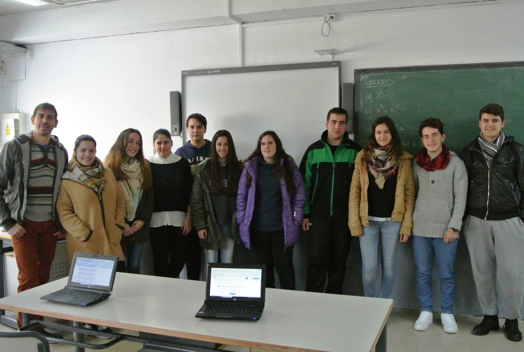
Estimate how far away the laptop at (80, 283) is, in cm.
217.2
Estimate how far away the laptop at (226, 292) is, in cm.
200.2
